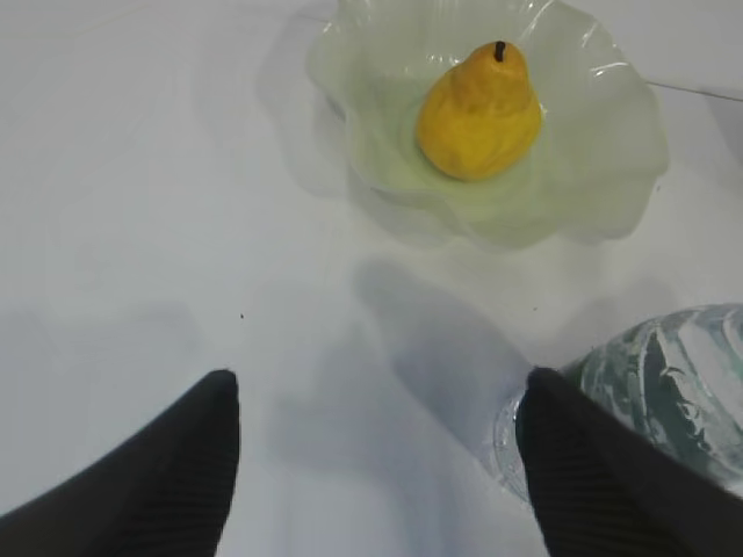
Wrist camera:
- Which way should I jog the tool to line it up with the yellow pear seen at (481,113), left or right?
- Right.
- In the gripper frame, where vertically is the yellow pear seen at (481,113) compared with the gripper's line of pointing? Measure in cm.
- 3.5 cm up.
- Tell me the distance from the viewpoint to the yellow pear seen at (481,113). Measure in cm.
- 31.4 cm.
